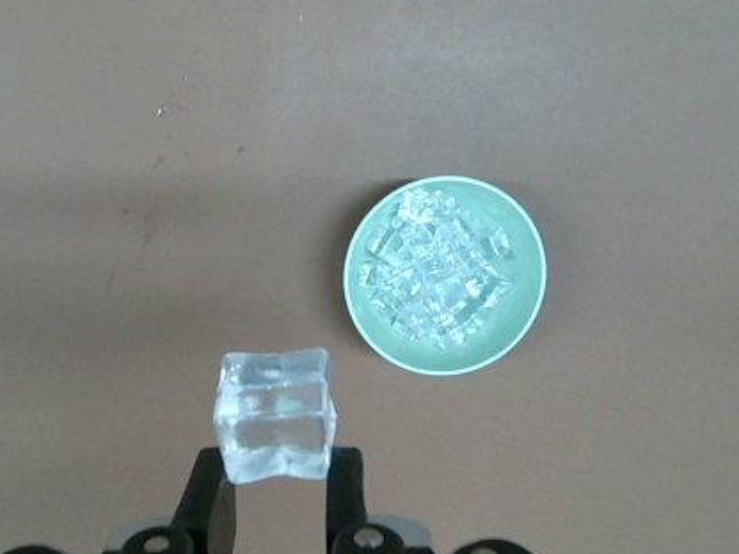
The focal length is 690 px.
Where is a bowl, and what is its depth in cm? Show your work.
Location: (356, 272)
Edges: (343, 276), (546, 276)
Apparent span = 546 - 343 = 203 px
Actual span ≈ 13.6 cm
Depth = focal length × actual span / apparent span = 690 × 13.6 / 203 = 46.2 cm
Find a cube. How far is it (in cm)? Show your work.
Location: (276, 416)
Edges: (213, 419), (334, 413)
Apparent span = √((334 - 213)² + (419 - 413)²) = 121 px
Actual span ≈ 2.7 cm
Depth = focal length × actual span / apparent span = 690 × 2.7 / 121 = 15.4 cm
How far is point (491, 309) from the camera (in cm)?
48.9
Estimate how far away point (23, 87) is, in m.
0.481
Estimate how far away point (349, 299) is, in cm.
45.9
